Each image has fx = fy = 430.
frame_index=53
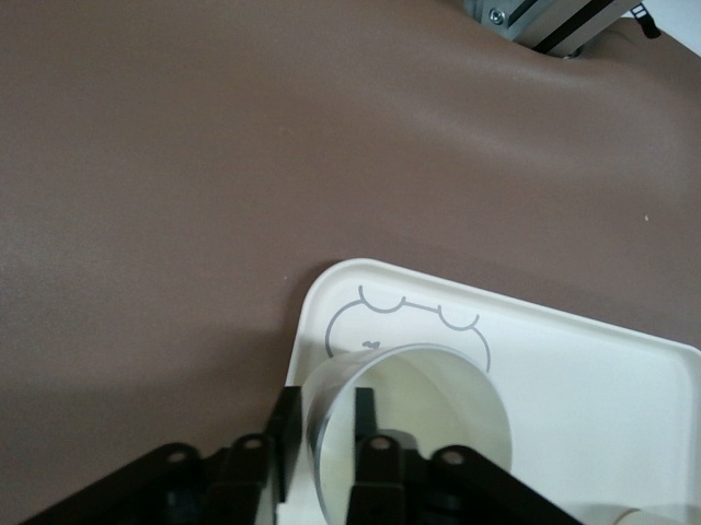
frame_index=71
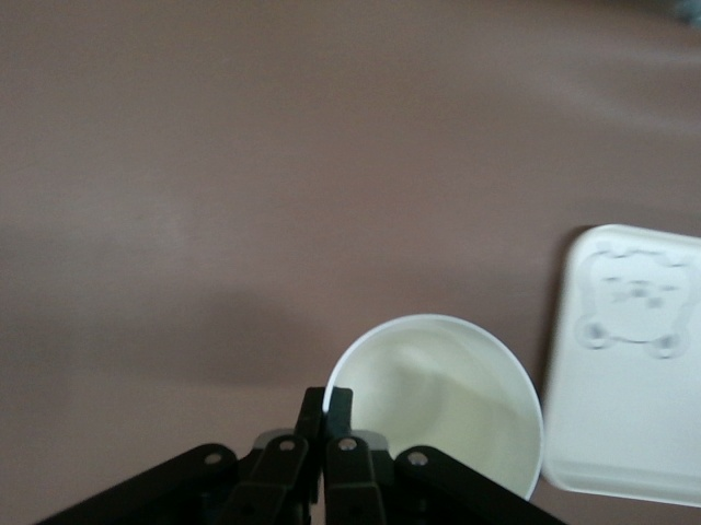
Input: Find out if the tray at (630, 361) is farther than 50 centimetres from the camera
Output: Nope
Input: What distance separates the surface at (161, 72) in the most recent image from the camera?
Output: Approximately 33.1 centimetres.
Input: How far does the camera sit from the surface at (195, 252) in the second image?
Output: Looks like 33.5 centimetres.
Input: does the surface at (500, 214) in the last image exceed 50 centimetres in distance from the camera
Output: Nope
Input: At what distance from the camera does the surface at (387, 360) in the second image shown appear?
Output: Maybe 20.9 centimetres.
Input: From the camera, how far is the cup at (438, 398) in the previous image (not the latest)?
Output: The depth is 19.4 centimetres.
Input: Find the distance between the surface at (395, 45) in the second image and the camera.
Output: 34.2 centimetres.
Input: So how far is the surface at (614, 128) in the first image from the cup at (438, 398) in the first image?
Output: Straight line: 25.1 centimetres.
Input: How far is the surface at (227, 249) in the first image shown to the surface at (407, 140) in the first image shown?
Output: Straight line: 12.2 centimetres.
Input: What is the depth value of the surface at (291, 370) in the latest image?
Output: That's 34.1 centimetres.
